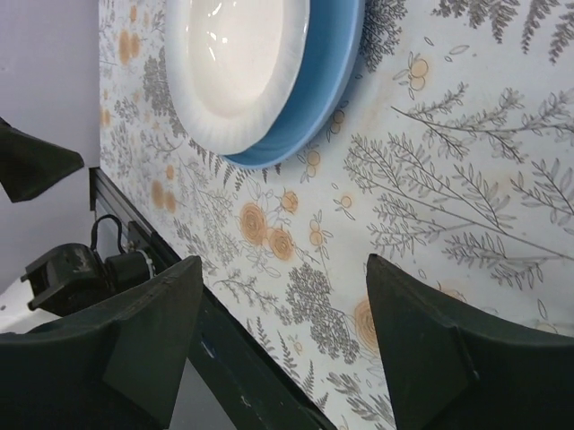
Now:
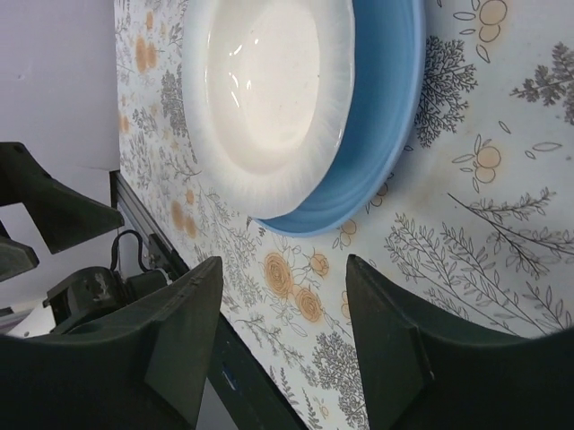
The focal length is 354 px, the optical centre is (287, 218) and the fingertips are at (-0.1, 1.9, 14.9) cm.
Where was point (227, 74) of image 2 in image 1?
[205, 33]
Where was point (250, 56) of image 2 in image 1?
[227, 17]
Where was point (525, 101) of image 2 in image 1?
[441, 17]
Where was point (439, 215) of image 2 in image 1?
[386, 127]
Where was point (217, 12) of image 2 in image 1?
out of view
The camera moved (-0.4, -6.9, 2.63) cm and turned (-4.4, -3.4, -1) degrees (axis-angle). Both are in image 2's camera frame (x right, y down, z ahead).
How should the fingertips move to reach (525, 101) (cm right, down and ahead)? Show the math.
Match in image 1: (441, 17)
Lens distortion: small
Corrected for the turn = (441, 17) rotated by (4.4, 3.4, 1) degrees = (479, -24)
Shift in y = -24 - 101 = -125 px
Pixels from centre = -24 - 218 = -242 px
Depth = (focal length * move down - pixels from centre * move ahead) / shift = (354 * (-6.9) - (-242) * 2.63) / (-125) = (-2442.6 - (-636.46)) / (-125) = -1806.14 / (-125) = 14.4 cm
Right of the camera ≈ 9.8 cm
Down from the camera ≈ -4.9 cm
From the fingertips = (right, down, depth) - fingertips = (9.8, -4.9, 14.4) - (-0.1, 1.9, 14.9) = (9.9, -6.8, -0.5) cm
Between the fingers? no
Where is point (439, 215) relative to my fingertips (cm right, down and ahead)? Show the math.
Match in image 1: (386, 127)
Lens distortion: small
Corrected for the turn = (386, 127) rotated by (4.4, 3.4, 1) degrees = (414, 97)
Shift in y = 97 - 215 = -118 px
Pixels from centre = 97 - 218 = -121 px
Depth = (focal length * move down - pixels from centre * move ahead) / shift = (354 * (-6.9) - (-121) * 2.63) / (-118) = (-2442.6 - (-318.23)) / (-118) = -2124.37 / (-118) = 18.0 cm
Right of the camera = (x - centre x) * depth / focal length = (439 - 287) * 18.0 / 354 = 7.7 cm
Down from the camera = (y - centre y) * depth / focal length = (215 - 218) * 18.0 / 354 = -0.2 cm
From the fingertips = (right, down, depth) - fingertips = (7.7, -0.2, 18.0) - (-0.1, 1.9, 14.9) = (7.8, -2.1, 3.1) cm
Between the fingers? no
